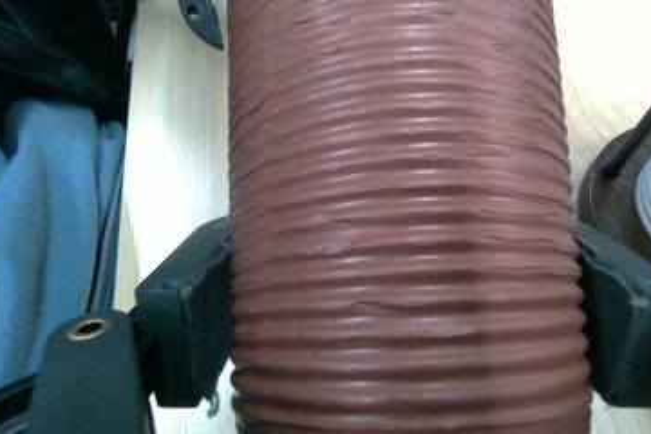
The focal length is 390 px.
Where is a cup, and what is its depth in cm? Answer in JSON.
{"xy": [400, 208], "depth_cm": 5.7}
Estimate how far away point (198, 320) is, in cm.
6.9
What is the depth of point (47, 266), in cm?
17.4
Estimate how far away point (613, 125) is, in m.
0.217
